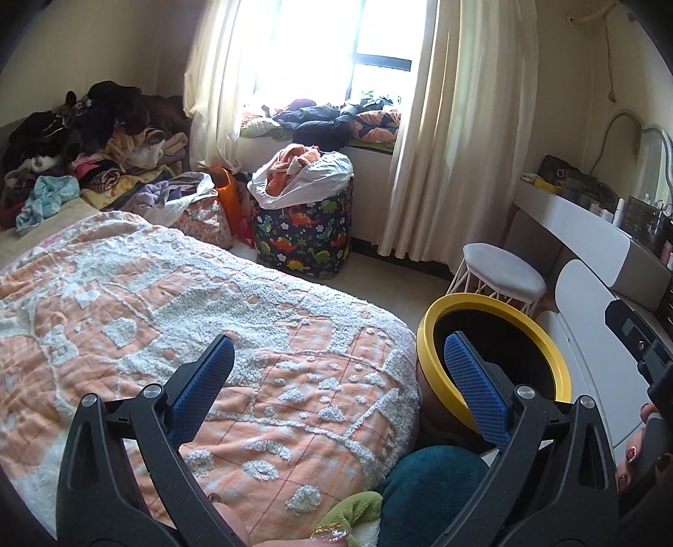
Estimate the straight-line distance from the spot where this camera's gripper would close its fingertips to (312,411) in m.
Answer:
0.142

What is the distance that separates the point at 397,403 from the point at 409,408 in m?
0.027

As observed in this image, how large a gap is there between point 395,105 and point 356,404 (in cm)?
155.1

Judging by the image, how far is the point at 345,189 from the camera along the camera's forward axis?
1.172 meters

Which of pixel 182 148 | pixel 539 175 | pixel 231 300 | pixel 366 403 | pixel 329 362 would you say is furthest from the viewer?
pixel 182 148

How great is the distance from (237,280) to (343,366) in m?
0.206

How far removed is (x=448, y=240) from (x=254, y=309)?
4.109 ft

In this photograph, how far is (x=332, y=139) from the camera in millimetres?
1307

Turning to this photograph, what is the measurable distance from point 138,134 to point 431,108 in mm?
1635

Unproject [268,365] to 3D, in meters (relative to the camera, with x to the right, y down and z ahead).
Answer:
(-0.074, 0.106, 0.262)

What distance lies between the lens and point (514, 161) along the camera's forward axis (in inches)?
39.06

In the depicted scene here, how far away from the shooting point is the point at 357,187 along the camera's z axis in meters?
1.421

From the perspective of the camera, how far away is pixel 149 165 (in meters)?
1.201

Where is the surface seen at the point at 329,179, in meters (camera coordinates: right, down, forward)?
(-0.026, -0.386, 1.083)

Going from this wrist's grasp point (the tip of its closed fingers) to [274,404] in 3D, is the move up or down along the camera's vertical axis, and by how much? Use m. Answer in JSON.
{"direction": "down", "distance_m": 0.097}

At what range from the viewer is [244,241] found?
156.3 centimetres

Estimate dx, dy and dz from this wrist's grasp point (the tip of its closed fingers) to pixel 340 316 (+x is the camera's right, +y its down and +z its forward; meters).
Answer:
(0.006, 0.032, 0.226)

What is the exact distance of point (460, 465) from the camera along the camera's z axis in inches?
6.33

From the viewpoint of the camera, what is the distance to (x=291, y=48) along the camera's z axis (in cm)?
170.2

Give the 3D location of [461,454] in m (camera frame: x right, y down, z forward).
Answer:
(0.119, 0.177, 0.178)

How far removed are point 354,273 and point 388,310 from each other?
1.043 feet

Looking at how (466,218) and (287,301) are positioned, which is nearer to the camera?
(287,301)

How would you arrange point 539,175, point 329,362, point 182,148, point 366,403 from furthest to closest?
point 182,148 → point 539,175 → point 329,362 → point 366,403

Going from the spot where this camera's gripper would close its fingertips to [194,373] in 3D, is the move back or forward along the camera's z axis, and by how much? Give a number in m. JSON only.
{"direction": "back", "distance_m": 0.055}

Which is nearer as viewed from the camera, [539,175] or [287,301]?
[287,301]

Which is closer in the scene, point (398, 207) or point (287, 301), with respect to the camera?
point (287, 301)

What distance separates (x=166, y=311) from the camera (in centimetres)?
29.1
